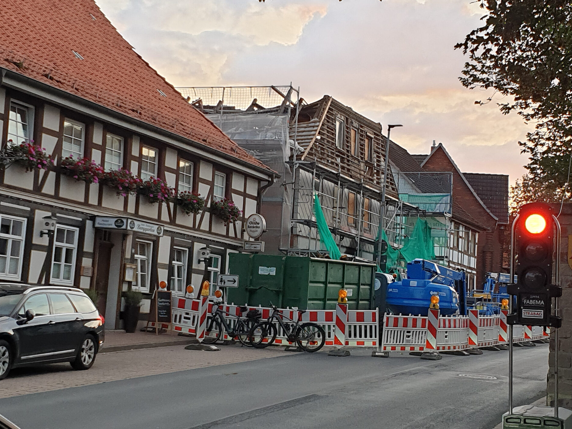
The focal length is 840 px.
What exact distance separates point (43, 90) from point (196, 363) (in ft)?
26.6

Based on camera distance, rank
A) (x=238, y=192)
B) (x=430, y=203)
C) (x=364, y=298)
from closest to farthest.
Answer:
(x=364, y=298), (x=238, y=192), (x=430, y=203)

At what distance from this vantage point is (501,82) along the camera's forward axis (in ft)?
46.3

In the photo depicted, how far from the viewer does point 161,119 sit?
25.9 m

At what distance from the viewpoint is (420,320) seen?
856 inches

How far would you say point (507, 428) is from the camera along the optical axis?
7.28 metres

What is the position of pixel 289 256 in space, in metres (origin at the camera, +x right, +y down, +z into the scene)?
(0.09, 1.16, 23.22)

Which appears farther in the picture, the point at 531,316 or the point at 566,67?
the point at 566,67

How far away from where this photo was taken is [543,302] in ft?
26.0

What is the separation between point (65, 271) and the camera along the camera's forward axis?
21.9 metres

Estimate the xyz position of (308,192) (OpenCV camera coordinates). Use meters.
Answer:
(0.96, -0.92, 35.49)

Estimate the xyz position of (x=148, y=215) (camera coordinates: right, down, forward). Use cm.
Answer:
(-408, 2, 2504)

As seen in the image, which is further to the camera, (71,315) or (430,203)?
(430,203)

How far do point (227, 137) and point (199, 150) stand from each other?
4.33 meters

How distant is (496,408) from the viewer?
11394mm

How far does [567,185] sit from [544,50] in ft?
27.7

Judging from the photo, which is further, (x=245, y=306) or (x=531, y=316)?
(x=245, y=306)

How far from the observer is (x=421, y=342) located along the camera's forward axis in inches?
856

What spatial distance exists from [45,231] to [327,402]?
11613mm

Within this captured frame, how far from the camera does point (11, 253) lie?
20.1m

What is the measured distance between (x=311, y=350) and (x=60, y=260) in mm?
6874

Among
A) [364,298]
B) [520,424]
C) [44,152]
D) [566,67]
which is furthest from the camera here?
[364,298]

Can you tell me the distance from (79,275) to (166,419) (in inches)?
526
